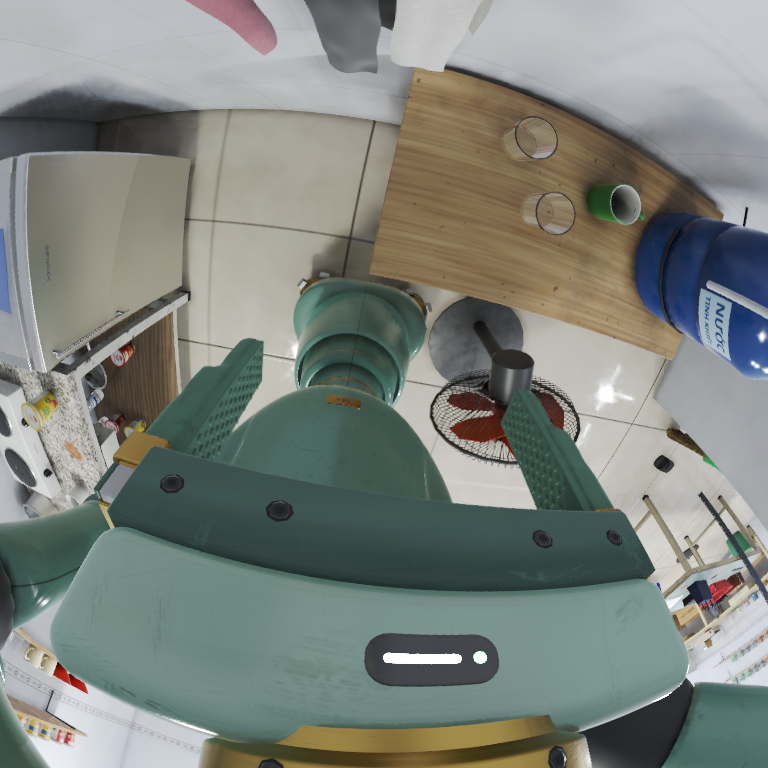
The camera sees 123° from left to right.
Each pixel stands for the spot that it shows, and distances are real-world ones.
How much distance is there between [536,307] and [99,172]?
1.168 m

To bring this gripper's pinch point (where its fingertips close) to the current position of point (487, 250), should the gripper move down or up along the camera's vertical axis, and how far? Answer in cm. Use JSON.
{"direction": "up", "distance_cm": 26.2}

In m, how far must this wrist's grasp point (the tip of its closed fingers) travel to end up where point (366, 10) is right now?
0.398

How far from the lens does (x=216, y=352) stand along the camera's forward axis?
1521 mm

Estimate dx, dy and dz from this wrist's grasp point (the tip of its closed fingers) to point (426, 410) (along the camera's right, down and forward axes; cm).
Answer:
(19.7, 12.5, 151.5)

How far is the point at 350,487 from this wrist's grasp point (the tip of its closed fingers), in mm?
323

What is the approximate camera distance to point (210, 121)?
1.021 meters

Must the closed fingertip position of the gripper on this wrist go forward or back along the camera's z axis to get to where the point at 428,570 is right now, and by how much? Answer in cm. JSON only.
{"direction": "back", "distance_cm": 10.1}

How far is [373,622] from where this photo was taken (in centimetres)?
4.2

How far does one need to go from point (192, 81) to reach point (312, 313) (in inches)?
33.66

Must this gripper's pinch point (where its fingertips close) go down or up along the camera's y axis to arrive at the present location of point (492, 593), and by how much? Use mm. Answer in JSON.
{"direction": "down", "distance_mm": 35}

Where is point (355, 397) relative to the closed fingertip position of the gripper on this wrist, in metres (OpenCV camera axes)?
(-0.053, 0.024, 0.472)

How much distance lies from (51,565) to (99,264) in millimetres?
960

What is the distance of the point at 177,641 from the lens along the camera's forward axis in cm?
3.2

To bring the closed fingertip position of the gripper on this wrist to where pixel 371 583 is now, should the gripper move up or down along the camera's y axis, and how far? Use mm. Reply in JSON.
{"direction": "down", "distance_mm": 31}

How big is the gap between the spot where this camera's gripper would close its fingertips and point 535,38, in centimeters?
53.6

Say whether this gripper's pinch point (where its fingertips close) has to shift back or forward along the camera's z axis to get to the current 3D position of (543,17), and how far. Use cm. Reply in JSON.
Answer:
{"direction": "forward", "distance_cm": 8.2}

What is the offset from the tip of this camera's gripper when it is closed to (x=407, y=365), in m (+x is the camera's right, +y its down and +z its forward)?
(0.066, -0.055, 0.892)

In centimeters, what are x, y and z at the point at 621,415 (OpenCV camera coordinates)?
(133.2, 17.7, 169.0)

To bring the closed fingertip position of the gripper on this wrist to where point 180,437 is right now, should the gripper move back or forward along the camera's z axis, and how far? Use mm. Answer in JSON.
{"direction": "back", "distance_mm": 70}
